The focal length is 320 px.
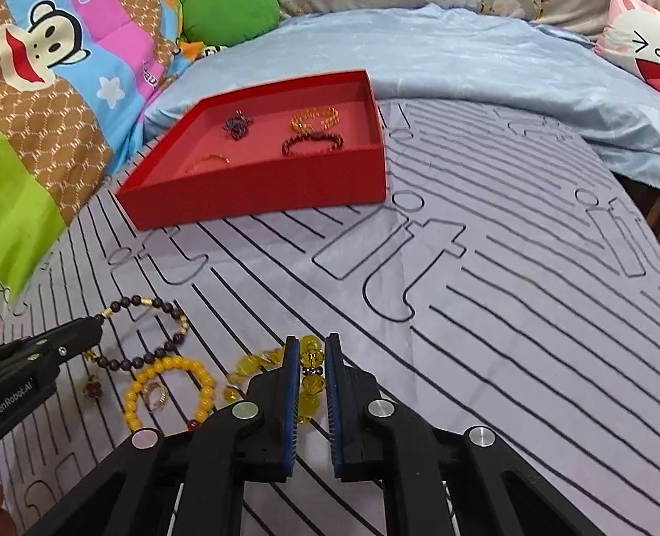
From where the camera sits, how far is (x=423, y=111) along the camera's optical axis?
0.361 meters

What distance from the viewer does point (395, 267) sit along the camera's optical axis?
0.208 metres

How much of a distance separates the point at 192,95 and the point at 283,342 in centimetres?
48.4

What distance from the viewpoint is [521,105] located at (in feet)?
1.161

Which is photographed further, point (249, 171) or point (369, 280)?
point (249, 171)

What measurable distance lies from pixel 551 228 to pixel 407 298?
0.135m

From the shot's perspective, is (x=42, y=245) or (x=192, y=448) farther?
(x=42, y=245)

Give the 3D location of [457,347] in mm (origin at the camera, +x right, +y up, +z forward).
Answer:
(70, -43, 165)

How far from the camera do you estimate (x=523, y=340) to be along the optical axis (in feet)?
0.522

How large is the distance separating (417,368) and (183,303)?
16.2 cm

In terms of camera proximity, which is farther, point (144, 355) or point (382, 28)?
point (382, 28)

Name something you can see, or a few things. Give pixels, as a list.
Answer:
- yellow bracelet [309, 371]

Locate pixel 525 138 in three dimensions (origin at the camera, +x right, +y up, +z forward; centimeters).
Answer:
(22.3, 14.5, 30.0)

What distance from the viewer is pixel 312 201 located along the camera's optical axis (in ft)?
0.823

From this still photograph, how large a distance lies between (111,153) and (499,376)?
563 millimetres

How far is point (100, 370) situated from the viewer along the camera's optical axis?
18.5 centimetres

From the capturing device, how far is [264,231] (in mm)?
249

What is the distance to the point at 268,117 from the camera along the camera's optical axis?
0.411 m
